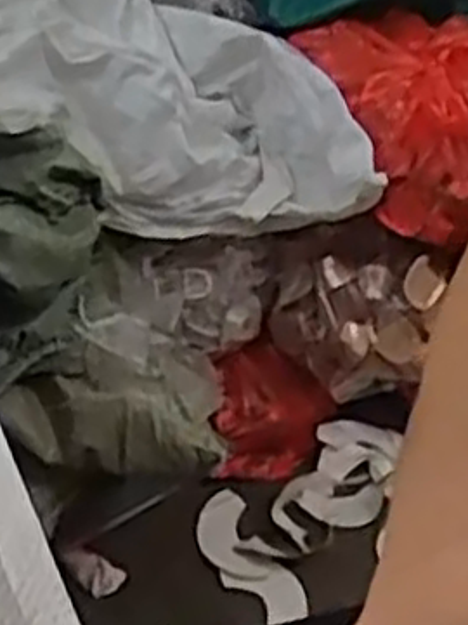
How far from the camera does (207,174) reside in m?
1.130

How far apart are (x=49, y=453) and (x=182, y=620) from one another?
0.239 m

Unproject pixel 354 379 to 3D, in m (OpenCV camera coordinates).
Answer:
(0.127, 0.069, 1.194)

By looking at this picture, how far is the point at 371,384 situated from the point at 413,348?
2.94 inches

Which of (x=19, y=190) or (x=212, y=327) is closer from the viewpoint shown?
(x=19, y=190)

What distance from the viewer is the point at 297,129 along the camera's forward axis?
1.146m

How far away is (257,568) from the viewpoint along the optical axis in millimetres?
1163

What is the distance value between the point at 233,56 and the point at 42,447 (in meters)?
0.498

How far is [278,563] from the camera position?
1.164 metres

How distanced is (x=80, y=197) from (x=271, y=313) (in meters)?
0.328

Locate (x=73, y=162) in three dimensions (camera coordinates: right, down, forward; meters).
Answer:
(-0.147, -0.137, 0.998)

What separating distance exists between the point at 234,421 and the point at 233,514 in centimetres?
9.9

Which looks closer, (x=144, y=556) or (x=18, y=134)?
(x=18, y=134)

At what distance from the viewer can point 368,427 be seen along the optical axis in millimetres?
1284

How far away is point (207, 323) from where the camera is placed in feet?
3.918

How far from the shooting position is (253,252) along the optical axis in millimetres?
1197

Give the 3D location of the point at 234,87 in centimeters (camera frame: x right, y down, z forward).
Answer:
(0.1, -25.3, 123.3)

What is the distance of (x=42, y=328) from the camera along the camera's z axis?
1.014 meters

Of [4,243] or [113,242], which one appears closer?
[4,243]

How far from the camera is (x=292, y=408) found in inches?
50.00

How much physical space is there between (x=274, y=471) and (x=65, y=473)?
32.3cm

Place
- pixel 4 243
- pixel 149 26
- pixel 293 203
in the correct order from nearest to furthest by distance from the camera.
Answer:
pixel 4 243 < pixel 293 203 < pixel 149 26

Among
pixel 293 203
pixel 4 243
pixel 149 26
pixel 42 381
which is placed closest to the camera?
pixel 4 243
